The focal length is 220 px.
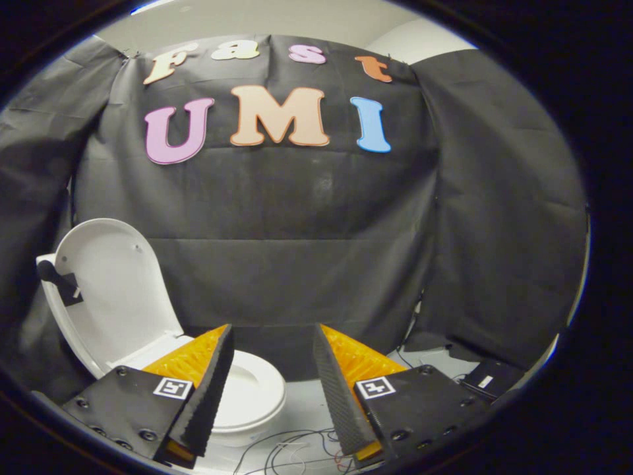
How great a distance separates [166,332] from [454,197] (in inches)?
48.34

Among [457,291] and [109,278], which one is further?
[457,291]

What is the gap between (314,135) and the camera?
2.182ft

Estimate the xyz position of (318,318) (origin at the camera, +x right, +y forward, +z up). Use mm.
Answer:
(16, 798, -366)

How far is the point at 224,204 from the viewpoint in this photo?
2.211 feet

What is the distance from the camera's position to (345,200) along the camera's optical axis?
29.52 inches

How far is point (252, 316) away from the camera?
73.2cm

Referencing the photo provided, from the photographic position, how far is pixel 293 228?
0.737 metres

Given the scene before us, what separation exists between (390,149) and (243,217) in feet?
2.071

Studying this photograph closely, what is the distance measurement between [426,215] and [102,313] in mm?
1160

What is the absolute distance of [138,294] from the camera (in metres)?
0.399

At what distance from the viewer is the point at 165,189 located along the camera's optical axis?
0.611 metres

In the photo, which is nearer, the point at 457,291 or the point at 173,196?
the point at 173,196

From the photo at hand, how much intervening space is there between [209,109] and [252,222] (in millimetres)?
515

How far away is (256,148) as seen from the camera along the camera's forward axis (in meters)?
0.640

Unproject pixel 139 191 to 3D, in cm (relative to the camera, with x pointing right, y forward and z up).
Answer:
(-63.2, 57.7, 20.6)

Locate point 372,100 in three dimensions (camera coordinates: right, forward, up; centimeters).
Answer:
(26.6, 71.2, 65.3)

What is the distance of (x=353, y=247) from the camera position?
2.631 ft

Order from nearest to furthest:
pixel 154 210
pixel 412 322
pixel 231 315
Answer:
pixel 154 210, pixel 231 315, pixel 412 322

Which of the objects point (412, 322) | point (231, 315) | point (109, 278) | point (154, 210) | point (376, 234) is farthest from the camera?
point (412, 322)

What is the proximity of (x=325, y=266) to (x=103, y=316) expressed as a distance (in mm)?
716

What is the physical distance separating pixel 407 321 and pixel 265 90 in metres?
1.269

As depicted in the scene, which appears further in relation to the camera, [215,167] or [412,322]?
[412,322]
